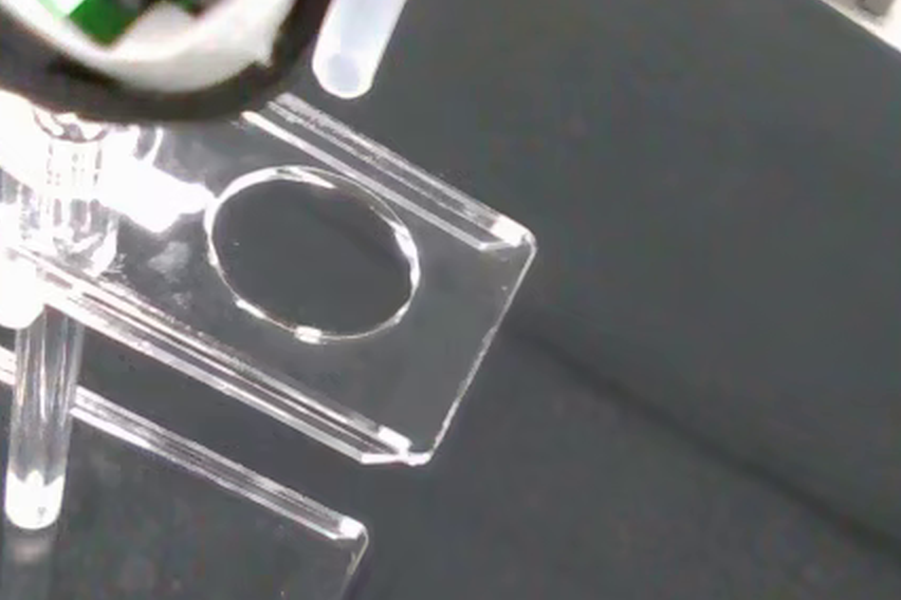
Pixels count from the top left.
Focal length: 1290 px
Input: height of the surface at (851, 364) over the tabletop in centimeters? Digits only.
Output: 0.0
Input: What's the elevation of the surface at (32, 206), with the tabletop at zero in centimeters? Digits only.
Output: 18.4
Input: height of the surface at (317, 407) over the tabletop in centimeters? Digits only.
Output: 18.3
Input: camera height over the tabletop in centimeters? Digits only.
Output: 41.8
